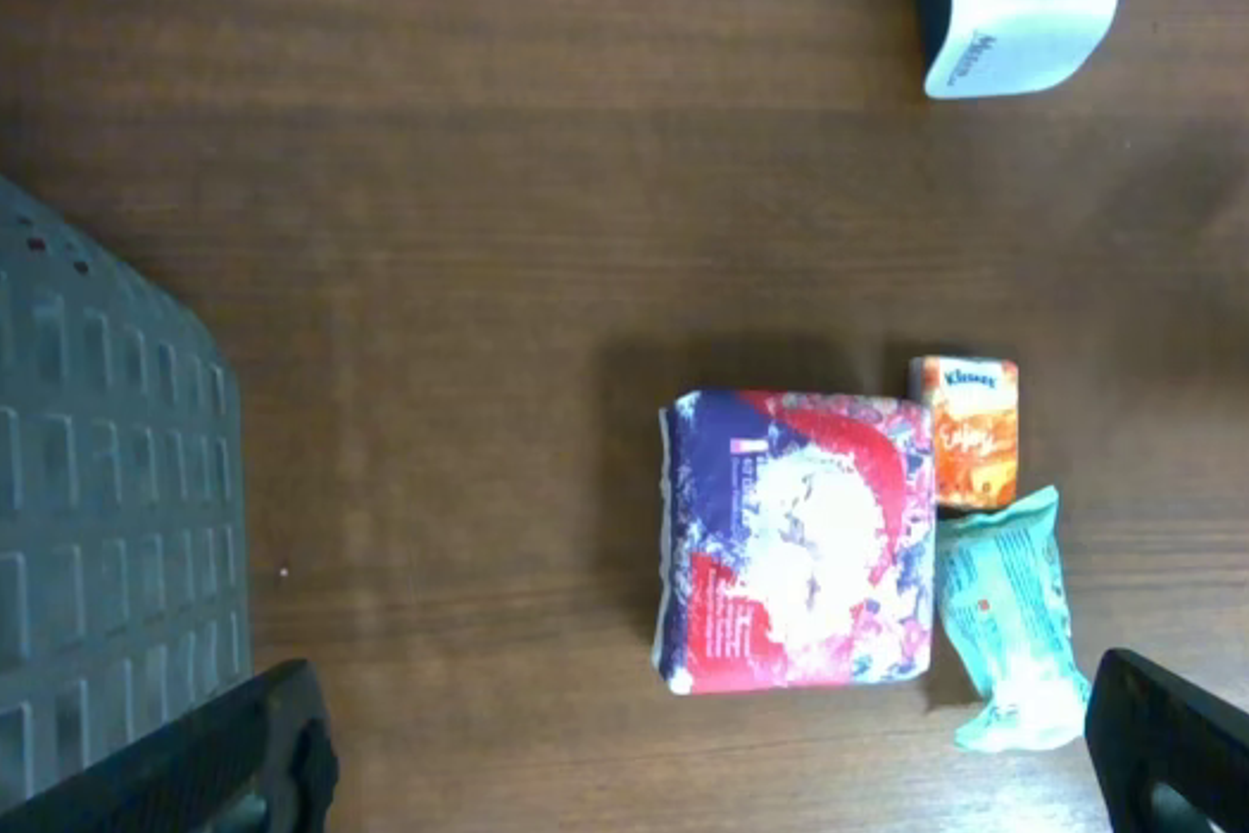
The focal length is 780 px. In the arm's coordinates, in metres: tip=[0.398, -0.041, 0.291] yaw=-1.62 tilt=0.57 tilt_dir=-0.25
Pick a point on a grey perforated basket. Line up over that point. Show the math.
Grey perforated basket: pixel (101, 636)
Spot straight below the gripper: (636, 553)
Gap right in the image ≈ -0.166 m
Gap up in the image ≈ -0.017 m
Image right, in the arm's axes = (cos(yaw), sin(yaw)) = (cos(-1.62), sin(-1.62)) = (-0.049, -0.999)
Image up, in the arm's axes = (-sin(yaw), cos(yaw)) = (0.999, -0.049)
Move = gap right × image right + gap up × image up = -0.166 × (-0.049, -0.999) + (-0.017) × (0.999, -0.049) = (-0.009, 0.167) m
New position = tip + move = (0.398, -0.041) + (-0.009, 0.167) = (0.389, 0.126) m
Distance to move = √((-0.009)² + 0.167²) = 0.167 m
Lined up before the move (within 0.02 m)? 0.167 ≥ 0.02, so no
